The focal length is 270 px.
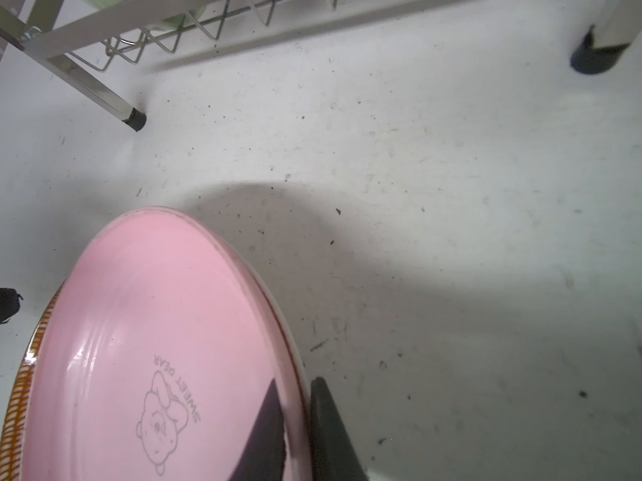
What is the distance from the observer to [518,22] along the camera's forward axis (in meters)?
0.15

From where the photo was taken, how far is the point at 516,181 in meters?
0.13

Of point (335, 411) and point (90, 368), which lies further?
point (90, 368)

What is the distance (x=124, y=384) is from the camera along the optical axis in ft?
0.49

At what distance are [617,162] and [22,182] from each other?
498mm

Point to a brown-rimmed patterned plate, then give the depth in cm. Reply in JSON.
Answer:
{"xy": [16, 400], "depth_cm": 15.3}

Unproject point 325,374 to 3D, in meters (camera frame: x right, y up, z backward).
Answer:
(0.002, -0.063, -0.137)

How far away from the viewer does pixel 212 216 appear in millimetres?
181

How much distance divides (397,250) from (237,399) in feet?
0.32

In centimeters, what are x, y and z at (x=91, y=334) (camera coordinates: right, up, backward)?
(-14.9, -5.7, -16.3)

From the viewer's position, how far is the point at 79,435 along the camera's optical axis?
153 mm

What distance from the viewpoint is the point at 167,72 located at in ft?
0.77

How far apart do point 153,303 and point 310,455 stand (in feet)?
0.38

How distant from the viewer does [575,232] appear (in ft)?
0.39

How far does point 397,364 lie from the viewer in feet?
0.42

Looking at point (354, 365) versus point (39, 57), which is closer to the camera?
point (354, 365)

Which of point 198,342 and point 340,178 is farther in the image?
point 340,178

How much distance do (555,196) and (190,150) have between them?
0.22 m
